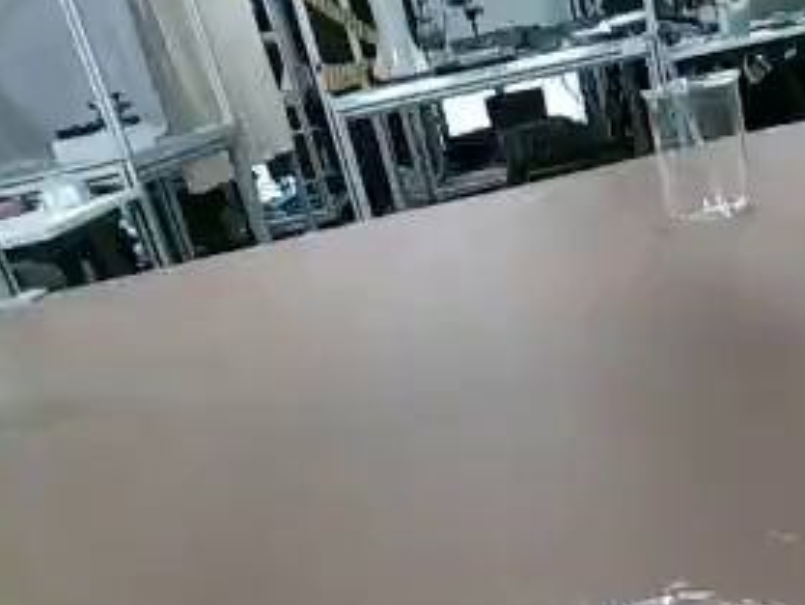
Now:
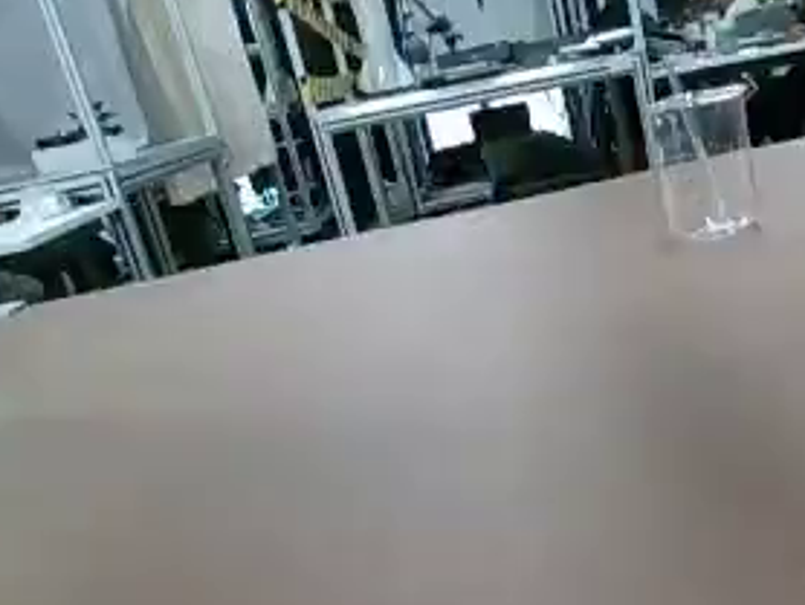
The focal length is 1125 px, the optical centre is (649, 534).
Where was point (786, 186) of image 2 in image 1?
[782, 168]
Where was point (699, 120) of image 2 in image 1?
[694, 105]
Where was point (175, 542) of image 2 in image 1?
[189, 510]
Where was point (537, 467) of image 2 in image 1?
[527, 437]
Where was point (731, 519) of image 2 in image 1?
[703, 482]
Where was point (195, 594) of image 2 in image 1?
[207, 556]
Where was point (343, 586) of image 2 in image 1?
[343, 547]
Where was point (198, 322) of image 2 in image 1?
[213, 307]
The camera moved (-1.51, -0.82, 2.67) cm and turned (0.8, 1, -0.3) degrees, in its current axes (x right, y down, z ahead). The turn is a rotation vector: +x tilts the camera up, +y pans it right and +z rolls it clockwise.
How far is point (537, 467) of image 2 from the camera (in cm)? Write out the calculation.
In image 1: (527, 437)
Lens distortion: small
Without the rotation = (527, 437) rotated by (-0.8, -1, 0.3) degrees = (508, 452)
Disparity in x = 508 - 537 = -29 px
Pixels from centre = 508 - 649 = -141 px
Depth = (focal length · move right - pixels from centre · move ahead) / disparity = (1125 · (-1.51) - (-141) · 2.67) / (-29) = (-1698.75 - (-376.47)) / (-29) = -1322.28 / (-29) = 45.6 cm
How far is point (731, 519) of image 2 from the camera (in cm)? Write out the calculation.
In image 1: (703, 482)
Lens distortion: small
Without the rotation = (703, 482) rotated by (-0.8, -1, 0.3) degrees = (684, 498)
Disparity in x = 684 - 731 = -47 px
Pixels from centre = 684 - 649 = 35 px
Depth = (focal length · move right - pixels from centre · move ahead) / disparity = (1125 · (-1.51) - 35 · 2.67) / (-47) = (-1698.75 - 93.45) / (-47) = -1792.2 / (-47) = 38.1 cm
